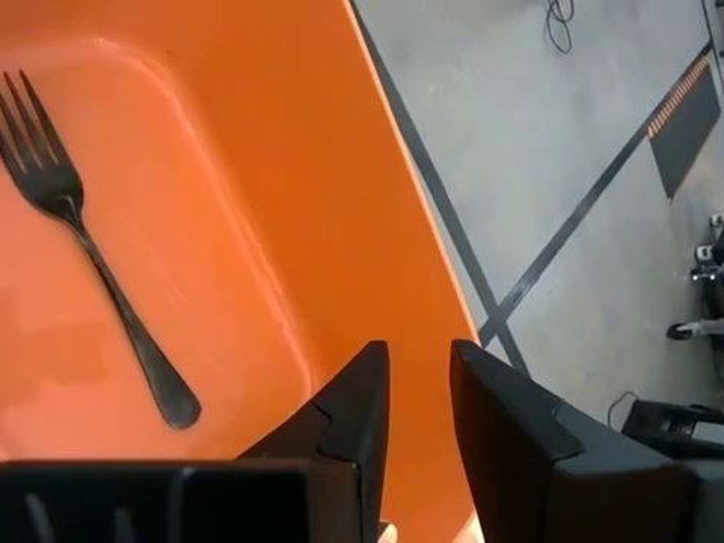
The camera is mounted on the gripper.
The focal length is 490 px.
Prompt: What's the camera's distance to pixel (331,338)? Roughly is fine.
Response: 0.3 m.

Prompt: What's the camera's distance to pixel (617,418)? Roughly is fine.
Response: 2.4 m.

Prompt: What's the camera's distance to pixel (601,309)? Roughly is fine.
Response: 2.4 m.

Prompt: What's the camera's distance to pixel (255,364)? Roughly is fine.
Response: 0.3 m.

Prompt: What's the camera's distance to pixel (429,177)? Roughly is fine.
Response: 1.7 m.

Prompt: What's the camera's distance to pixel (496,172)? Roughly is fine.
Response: 1.9 m.

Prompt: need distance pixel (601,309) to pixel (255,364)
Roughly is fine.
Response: 2.4 m.

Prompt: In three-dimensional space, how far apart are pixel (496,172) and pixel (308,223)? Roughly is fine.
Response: 1.8 m.

